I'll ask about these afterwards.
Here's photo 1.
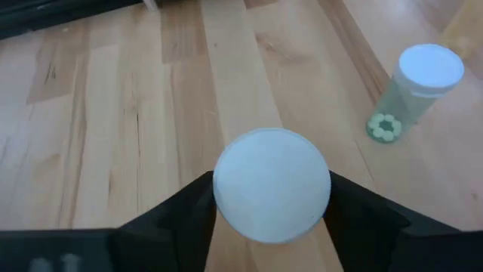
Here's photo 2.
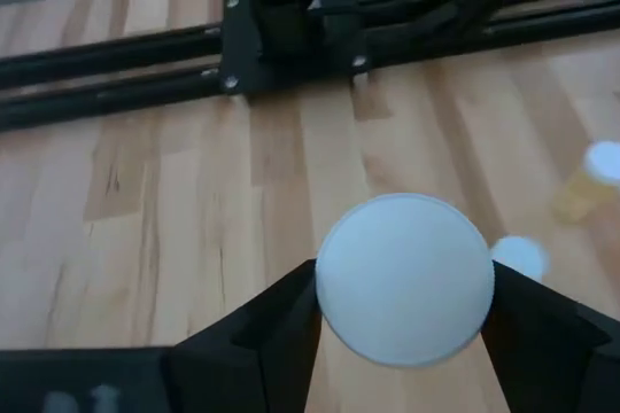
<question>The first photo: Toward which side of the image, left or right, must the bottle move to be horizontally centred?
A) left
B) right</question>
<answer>A</answer>
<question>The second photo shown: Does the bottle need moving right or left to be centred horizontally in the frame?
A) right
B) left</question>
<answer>B</answer>
